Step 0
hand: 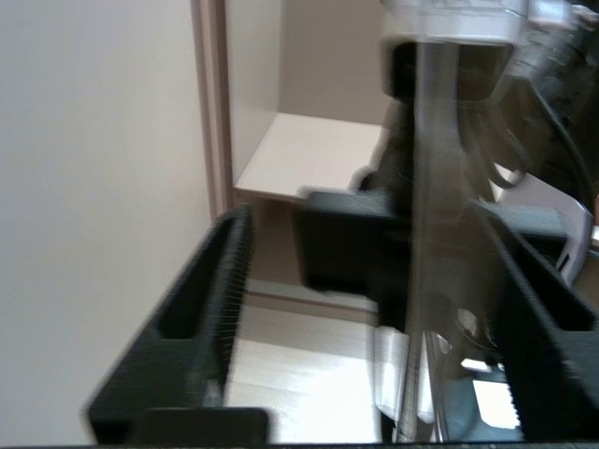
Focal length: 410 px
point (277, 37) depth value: 125.4 cm
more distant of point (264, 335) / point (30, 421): point (264, 335)
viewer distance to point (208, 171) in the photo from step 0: 90.2 cm
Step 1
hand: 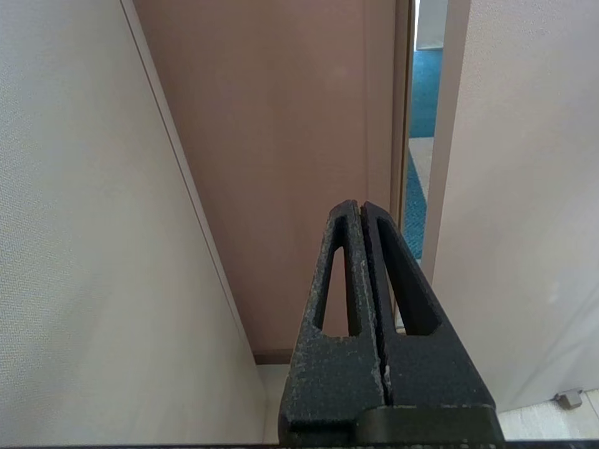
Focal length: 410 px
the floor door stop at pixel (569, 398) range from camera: 85.7 cm
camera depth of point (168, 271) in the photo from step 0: 71.5 cm
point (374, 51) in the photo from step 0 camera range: 126.2 cm
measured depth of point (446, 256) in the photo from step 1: 57.8 cm
